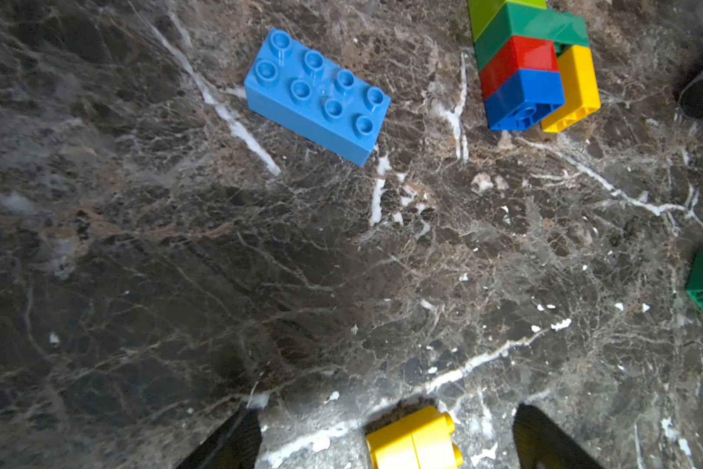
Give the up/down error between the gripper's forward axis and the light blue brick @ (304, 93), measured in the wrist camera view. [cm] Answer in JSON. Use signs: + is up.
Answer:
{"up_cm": 8.9}
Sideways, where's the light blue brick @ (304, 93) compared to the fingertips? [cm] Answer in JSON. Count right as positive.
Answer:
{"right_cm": -3.7}
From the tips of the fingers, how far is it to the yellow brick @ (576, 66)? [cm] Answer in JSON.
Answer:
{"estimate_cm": 22.0}
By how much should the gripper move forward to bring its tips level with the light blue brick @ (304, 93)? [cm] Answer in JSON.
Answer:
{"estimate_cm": 9.2}
